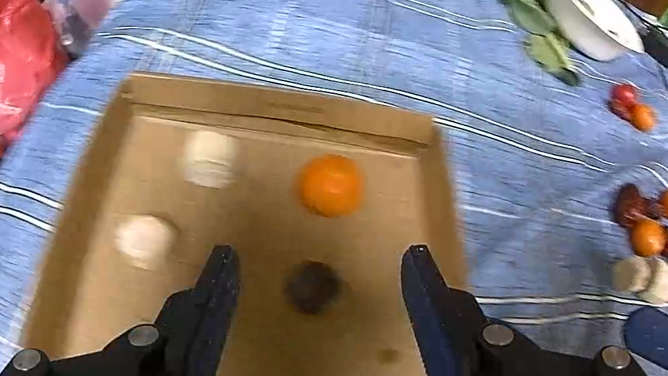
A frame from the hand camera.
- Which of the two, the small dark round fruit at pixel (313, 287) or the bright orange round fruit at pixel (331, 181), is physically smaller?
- The small dark round fruit.
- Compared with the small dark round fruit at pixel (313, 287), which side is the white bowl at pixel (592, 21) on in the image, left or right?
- Right.
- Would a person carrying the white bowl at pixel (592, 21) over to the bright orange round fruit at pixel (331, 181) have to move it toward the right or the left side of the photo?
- Left.
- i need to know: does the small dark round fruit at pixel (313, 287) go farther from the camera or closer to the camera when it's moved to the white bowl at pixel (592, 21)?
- Farther.
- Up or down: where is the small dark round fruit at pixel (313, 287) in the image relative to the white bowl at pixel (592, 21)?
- Down.
